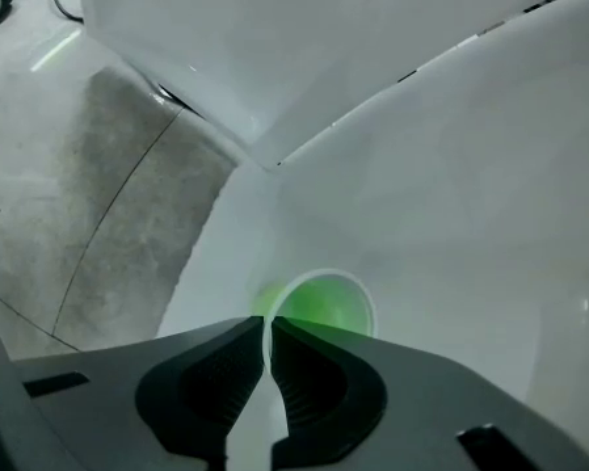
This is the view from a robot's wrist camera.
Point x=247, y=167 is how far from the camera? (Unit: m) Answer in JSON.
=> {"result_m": 0.215}
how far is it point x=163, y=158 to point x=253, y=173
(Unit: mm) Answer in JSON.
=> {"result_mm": 120}
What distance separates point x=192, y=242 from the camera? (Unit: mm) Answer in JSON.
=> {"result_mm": 225}
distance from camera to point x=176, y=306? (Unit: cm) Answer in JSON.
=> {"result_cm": 19.8}
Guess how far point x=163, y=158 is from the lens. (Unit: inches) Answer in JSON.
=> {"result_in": 8.0}
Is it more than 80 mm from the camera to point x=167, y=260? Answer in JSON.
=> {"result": true}
